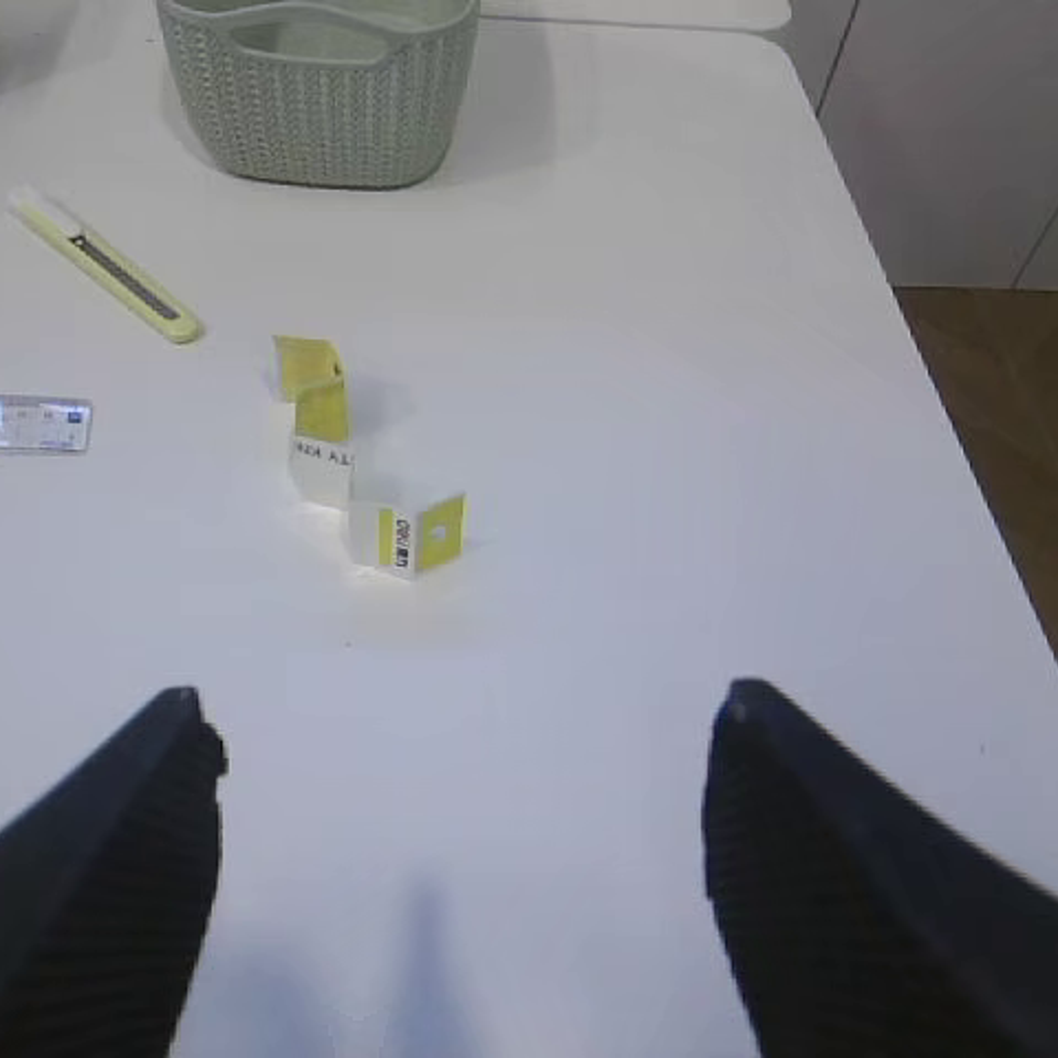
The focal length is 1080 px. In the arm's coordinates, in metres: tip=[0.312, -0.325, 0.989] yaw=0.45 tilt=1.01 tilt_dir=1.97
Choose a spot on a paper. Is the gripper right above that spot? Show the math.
Paper: at (322, 468)
Going straight down, the gripper lands at: (381, 1020)
Offset right in the image ≈ -0.028 m
Offset up in the image ≈ 0.187 m
Image right, in the arm's axes = (cos(yaw), sin(yaw)) = (cos(0.45), sin(0.45)) = (0.900, 0.435)
Image up, in the arm's axes = (-sin(yaw), cos(yaw)) = (-0.435, 0.900)
Move = offset right · image right + offset up · image up = -0.028 · (0.900, 0.435) + 0.187 · (-0.435, 0.900) = (-0.107, 0.156) m
Goal = tip + move = (0.312, -0.325) + (-0.107, 0.156) = (0.205, -0.169) m
Length of the move = √((-0.107)² + 0.156²) = 0.189 m
Lined up (within 0.02 m)? 0.189 ≥ 0.02, so no
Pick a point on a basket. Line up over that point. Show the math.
Basket: at (320, 91)
Going straight down, the gripper lands at: (381, 1020)
Offset right in the image ≈ -0.039 m
Offset up in the image ≈ 0.388 m
Image right, in the arm's axes = (cos(yaw), sin(yaw)) = (cos(0.45), sin(0.45)) = (0.900, 0.435)
Image up, in the arm's axes = (-sin(yaw), cos(yaw)) = (-0.435, 0.900)
Move = offset right · image right + offset up · image up = -0.039 · (0.900, 0.435) + 0.388 · (-0.435, 0.900) = (-0.204, 0.332) m
Goal = tip + move = (0.312, -0.325) + (-0.204, 0.332) = (0.108, 0.007) m
Length of the move = √((-0.204)² + 0.332²) = 0.390 m
Lined up already (within 0.02 m)? 0.390 ≥ 0.02, so no
